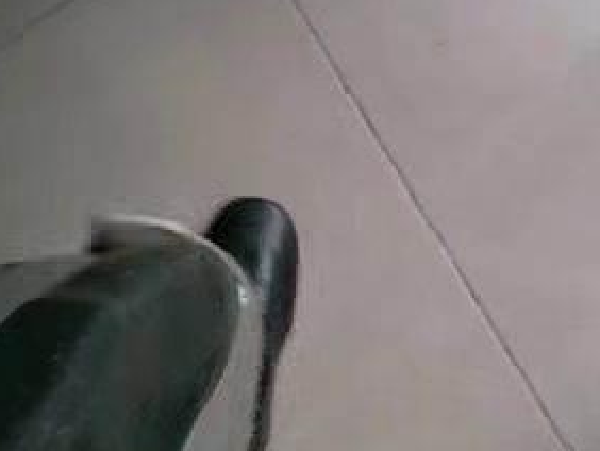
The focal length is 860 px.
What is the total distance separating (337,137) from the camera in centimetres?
63.6

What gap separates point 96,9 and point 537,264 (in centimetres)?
37.6

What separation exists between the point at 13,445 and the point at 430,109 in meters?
0.58

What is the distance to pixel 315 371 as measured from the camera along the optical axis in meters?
0.65

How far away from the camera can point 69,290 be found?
8.0 centimetres

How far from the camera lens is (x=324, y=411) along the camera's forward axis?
64.6cm

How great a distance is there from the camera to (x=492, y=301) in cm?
62.8

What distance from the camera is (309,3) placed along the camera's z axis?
63.5 centimetres

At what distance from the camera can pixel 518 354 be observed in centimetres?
62.7

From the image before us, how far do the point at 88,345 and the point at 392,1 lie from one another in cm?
58.9

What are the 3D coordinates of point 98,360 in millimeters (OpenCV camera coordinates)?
(-16, 11, 72)

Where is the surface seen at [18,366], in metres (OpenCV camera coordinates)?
(-0.021, 0.011, 0.069)

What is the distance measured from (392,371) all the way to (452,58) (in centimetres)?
23.6

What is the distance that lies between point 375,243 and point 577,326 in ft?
0.54

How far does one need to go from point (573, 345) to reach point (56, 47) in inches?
17.36

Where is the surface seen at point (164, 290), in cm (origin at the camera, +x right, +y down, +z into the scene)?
(-1.3, 0.6, 8.7)

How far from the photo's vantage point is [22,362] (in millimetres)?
70

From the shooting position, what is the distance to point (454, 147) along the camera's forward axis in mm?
626
